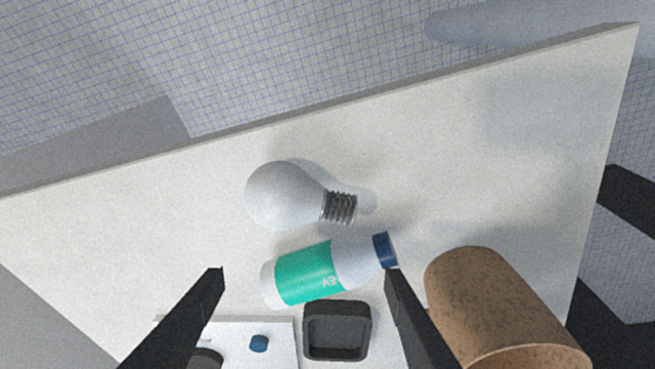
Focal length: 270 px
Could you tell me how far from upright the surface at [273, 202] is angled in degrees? 68
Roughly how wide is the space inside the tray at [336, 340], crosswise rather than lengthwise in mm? 63
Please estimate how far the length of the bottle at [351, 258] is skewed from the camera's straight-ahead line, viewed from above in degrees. 63
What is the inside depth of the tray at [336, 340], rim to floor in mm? 13
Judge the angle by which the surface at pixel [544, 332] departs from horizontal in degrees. 90
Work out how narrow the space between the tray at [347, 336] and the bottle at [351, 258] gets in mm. 37
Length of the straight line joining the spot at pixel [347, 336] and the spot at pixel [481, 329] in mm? 177
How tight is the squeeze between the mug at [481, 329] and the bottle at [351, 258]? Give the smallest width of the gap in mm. 45
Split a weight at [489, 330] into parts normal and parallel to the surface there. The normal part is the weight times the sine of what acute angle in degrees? 1
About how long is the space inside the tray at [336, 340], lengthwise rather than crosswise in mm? 76
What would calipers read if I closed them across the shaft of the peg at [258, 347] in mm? 22
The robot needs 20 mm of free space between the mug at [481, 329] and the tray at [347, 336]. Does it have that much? Yes
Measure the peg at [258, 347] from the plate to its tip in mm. 9
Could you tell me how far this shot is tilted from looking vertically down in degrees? 30
